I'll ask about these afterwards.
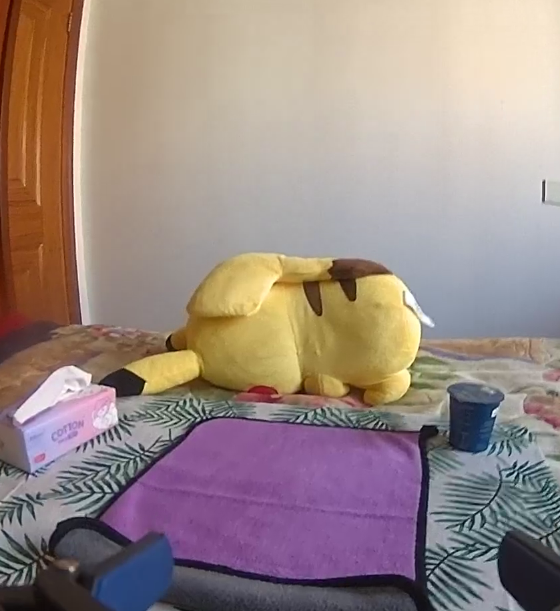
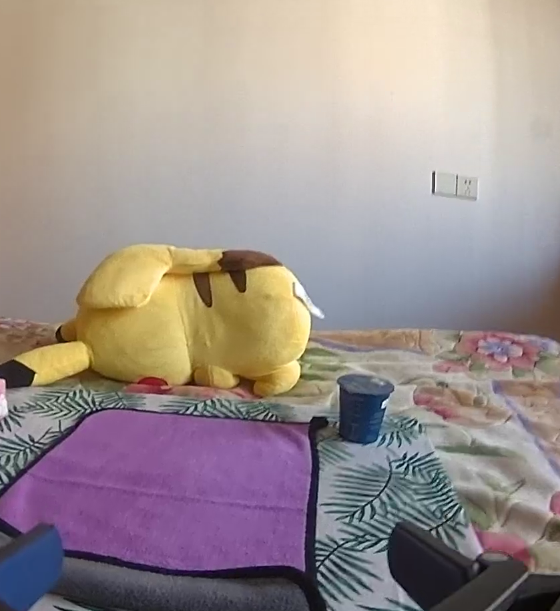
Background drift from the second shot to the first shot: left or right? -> right
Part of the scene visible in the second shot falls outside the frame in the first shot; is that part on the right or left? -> right
